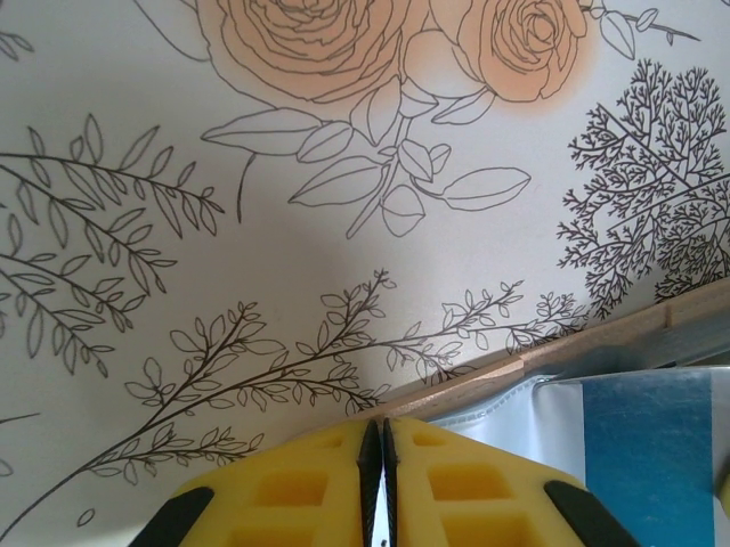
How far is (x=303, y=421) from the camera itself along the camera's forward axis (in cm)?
9.1

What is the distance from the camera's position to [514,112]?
88 millimetres

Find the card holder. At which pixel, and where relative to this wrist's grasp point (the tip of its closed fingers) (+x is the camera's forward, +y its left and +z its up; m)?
(648, 456), offset (0.008, -0.063, -0.008)

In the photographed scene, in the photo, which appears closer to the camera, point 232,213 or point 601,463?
point 232,213

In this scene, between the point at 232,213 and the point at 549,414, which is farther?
the point at 549,414

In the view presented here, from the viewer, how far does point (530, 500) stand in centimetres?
5.8

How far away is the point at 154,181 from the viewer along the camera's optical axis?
0.071m

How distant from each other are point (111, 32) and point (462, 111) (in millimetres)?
60

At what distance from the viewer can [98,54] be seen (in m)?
0.065

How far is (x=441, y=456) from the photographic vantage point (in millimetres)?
71

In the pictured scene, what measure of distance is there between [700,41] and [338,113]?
0.086 metres

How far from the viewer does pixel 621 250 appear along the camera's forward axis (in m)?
0.107

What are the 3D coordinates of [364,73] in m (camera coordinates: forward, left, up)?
(0.077, 0.001, 0.035)

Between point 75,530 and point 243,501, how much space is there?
47mm

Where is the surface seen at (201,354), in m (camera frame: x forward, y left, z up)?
(0.081, 0.031, -0.015)

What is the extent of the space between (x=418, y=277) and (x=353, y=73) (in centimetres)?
4.0

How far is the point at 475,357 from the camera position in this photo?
10.1 centimetres
